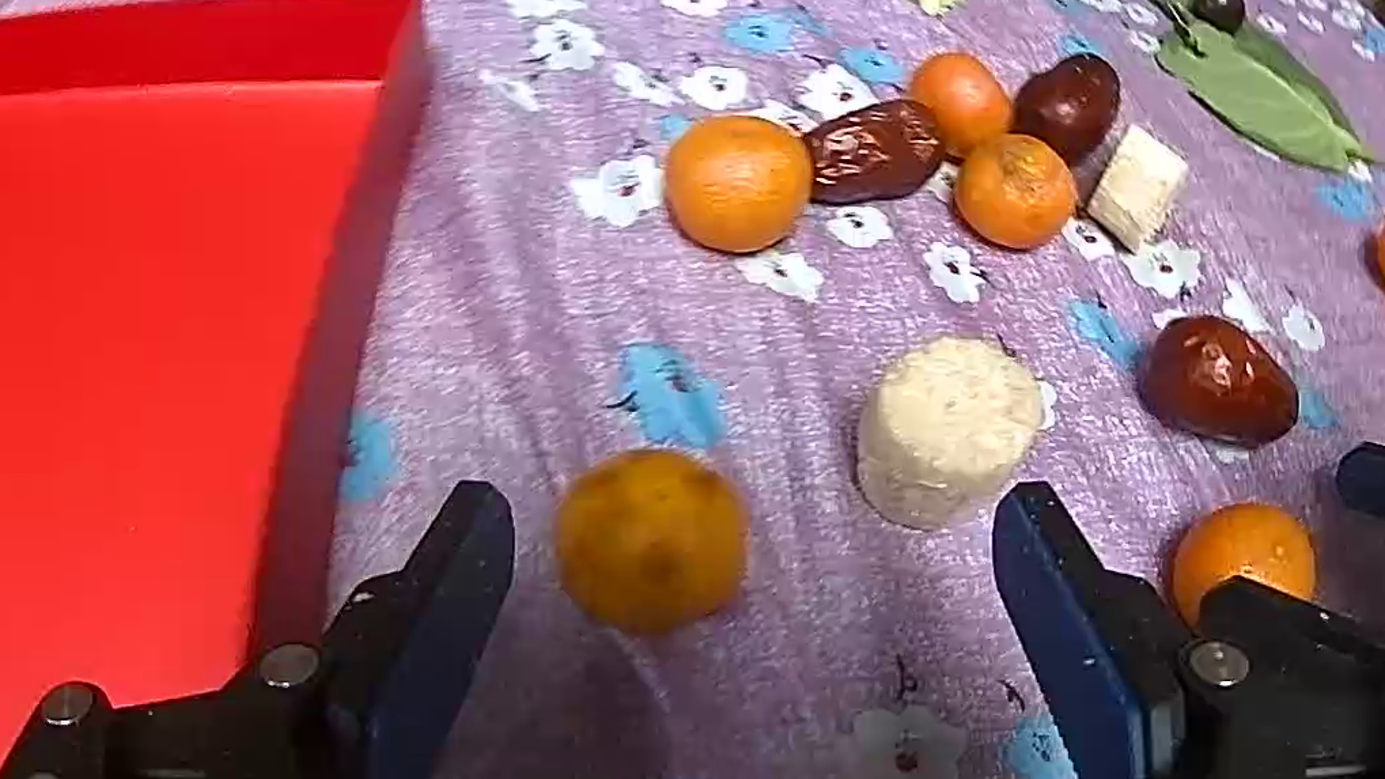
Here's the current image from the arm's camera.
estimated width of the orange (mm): 33
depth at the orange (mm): 131
